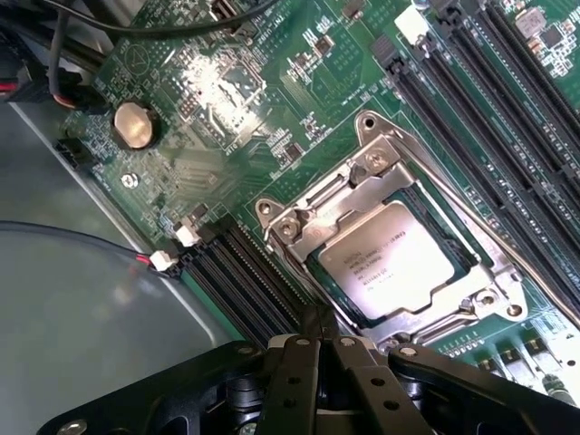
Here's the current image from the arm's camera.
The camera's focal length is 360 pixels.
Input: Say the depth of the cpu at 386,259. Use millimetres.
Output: 143 millimetres.
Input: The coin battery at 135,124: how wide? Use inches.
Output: 0.8 inches.
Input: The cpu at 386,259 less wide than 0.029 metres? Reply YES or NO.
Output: NO.
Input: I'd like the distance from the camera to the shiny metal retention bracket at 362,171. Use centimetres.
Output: 13.9 centimetres.
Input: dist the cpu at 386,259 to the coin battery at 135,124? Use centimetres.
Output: 12.4 centimetres.
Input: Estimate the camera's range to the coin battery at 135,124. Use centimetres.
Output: 15.8 centimetres.
